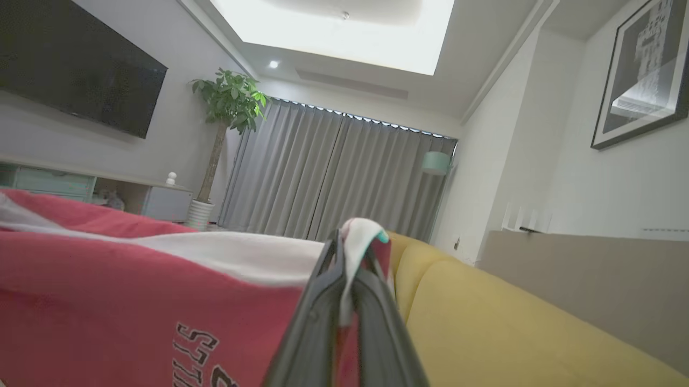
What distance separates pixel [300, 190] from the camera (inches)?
Estimated at 148.5 inches.
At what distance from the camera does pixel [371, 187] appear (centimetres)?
Somewhere near 363.8 centimetres.
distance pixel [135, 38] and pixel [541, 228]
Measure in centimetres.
Somewhere around 335.8 centimetres.
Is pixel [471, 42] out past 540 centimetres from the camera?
Nope
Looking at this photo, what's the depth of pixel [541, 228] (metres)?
Roughly 1.442 metres from the viewpoint.
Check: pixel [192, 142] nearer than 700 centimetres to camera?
Yep
